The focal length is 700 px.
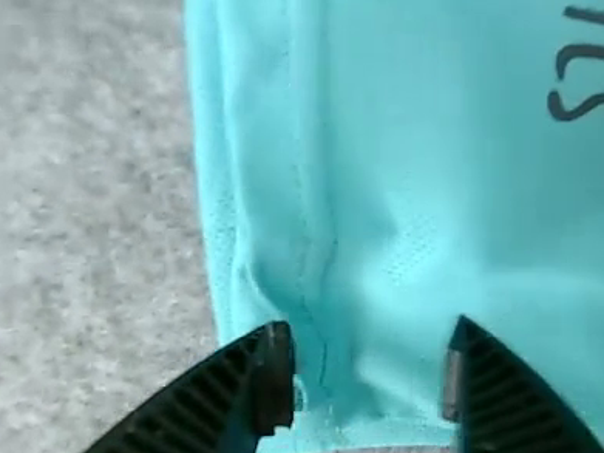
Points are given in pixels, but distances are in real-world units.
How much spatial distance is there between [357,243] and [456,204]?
0.067 feet

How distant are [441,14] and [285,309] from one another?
64 millimetres

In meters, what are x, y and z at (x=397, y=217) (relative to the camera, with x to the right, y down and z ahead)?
(0.018, -0.002, 0.135)

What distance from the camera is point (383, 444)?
0.16 meters

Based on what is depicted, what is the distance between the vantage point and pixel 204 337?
157 mm

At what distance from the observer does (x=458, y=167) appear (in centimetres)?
13.0

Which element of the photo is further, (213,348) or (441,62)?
(213,348)

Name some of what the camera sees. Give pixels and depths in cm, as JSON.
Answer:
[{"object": "teal shirt", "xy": [493, 98], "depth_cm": 12.4}]

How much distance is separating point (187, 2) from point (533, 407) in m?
0.09

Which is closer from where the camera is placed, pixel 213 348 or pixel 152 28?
pixel 152 28

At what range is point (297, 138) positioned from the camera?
0.13 metres

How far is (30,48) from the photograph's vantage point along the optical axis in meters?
0.13

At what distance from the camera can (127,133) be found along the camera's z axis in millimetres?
136

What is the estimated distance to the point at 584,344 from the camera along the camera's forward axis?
0.14m

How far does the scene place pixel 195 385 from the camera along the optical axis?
0.361 ft

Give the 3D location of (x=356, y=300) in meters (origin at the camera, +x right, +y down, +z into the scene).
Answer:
(0.011, 0.015, 0.142)

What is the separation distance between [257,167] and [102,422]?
0.08 meters
